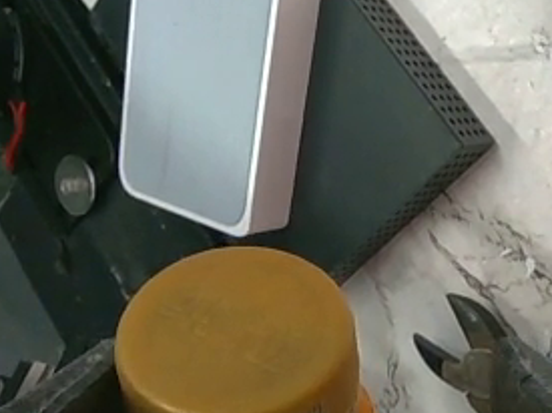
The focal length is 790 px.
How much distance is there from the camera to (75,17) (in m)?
0.40

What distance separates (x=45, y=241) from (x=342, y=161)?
0.713 ft

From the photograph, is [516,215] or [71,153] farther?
[71,153]

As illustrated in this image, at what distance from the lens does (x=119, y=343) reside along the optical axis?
0.399ft

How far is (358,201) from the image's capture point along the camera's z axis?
10.63 inches

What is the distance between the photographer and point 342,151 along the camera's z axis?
27.2cm

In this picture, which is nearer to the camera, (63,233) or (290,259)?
(290,259)

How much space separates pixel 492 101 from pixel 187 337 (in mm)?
174

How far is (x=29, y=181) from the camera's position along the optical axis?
0.43 metres

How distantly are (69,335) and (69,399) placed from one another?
328 mm

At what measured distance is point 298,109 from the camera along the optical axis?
0.906 ft

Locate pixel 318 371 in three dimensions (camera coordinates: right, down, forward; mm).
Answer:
(6, 24, 113)

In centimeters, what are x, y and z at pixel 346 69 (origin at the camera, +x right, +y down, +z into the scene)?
(2.4, -4.6, 26.7)

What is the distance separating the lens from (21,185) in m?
0.44

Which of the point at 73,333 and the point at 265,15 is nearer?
the point at 265,15

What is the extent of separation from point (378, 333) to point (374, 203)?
0.06 metres

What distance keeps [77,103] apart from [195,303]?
0.941ft

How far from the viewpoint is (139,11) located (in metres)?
0.30

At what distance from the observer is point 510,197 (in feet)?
0.85

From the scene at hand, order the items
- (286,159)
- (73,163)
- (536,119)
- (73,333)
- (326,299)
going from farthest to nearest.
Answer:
1. (73,333)
2. (73,163)
3. (286,159)
4. (536,119)
5. (326,299)

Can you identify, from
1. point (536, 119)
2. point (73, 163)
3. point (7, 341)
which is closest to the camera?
point (536, 119)

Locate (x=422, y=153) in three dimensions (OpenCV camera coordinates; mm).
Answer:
(47, -17, 251)
